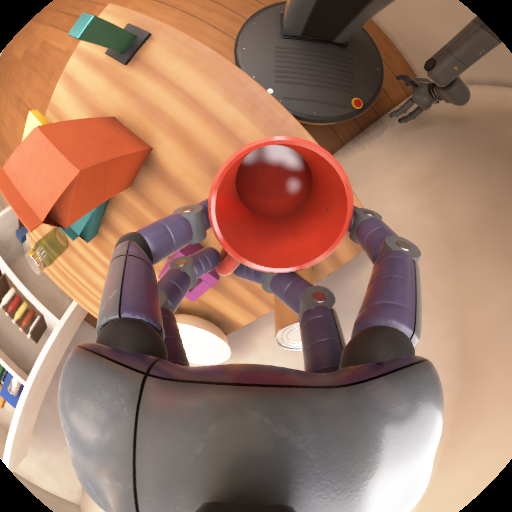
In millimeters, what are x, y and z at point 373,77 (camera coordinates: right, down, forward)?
(453, -689, 435)

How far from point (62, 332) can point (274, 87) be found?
6.857ft

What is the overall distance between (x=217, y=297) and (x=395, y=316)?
1.102 feet

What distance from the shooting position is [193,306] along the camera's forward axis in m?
0.374

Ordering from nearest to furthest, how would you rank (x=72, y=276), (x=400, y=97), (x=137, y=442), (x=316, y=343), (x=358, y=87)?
(x=137, y=442) < (x=316, y=343) < (x=72, y=276) < (x=358, y=87) < (x=400, y=97)

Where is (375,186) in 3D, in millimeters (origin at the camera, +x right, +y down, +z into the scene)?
(347, -202, 474)

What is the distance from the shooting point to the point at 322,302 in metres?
0.108

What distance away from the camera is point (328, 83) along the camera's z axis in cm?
48.5

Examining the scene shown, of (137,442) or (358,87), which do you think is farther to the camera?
(358,87)

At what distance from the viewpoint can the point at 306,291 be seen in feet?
0.380

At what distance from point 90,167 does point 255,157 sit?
0.146 meters

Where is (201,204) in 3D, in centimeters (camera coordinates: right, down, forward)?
(-3.5, -3.3, 12.0)

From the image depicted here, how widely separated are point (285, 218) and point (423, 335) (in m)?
0.257

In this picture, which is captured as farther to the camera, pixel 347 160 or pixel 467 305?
pixel 347 160

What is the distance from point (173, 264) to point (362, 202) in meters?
0.522

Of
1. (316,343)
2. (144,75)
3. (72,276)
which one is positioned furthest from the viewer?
(72,276)

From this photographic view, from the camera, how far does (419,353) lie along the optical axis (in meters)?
0.181

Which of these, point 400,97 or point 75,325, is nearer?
point 400,97

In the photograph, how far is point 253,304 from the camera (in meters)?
0.363

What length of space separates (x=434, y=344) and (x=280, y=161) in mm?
302

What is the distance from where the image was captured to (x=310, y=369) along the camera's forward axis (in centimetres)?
7.9

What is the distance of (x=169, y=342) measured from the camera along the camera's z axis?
86mm

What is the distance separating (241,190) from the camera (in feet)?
0.581
